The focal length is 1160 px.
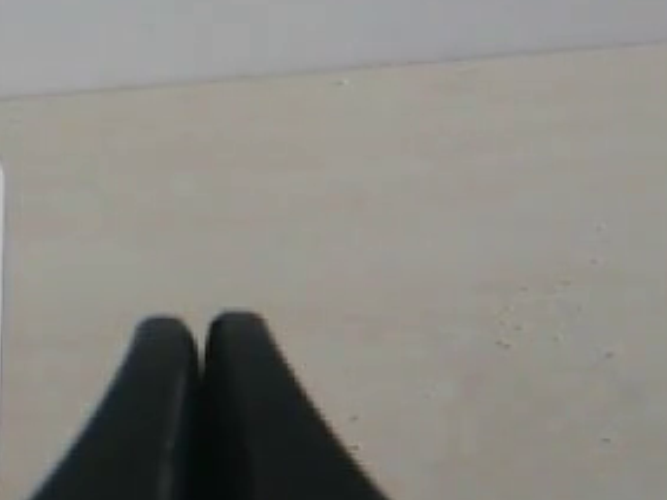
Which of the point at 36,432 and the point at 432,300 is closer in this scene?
the point at 36,432

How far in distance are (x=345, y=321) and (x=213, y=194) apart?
0.122m

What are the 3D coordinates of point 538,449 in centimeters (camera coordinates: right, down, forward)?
(6.9, 6.7, 42.6)

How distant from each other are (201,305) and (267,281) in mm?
32

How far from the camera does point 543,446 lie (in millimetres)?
427

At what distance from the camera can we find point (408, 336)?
479mm

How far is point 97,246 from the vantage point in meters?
0.534

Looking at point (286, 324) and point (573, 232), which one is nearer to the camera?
point (286, 324)

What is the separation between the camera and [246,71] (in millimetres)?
688

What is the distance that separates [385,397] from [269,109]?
0.813 ft

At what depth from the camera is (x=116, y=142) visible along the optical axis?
621 millimetres

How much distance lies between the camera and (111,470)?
0.286 feet

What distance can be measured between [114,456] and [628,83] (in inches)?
24.42

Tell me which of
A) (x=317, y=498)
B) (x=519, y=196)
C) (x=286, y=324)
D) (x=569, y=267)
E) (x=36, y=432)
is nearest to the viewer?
(x=317, y=498)

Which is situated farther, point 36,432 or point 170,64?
point 170,64

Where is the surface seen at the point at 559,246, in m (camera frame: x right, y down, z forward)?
(0.099, -0.003, 0.532)

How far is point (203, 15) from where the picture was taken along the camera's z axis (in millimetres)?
662

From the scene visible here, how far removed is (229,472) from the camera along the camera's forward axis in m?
0.091

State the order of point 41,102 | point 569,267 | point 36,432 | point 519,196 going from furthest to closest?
point 41,102 > point 519,196 > point 569,267 > point 36,432

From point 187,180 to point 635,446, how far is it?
257mm

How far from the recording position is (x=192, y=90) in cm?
67.3

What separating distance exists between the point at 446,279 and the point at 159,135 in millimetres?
199

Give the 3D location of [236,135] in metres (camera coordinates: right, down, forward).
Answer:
(-0.052, -0.061, 0.627)
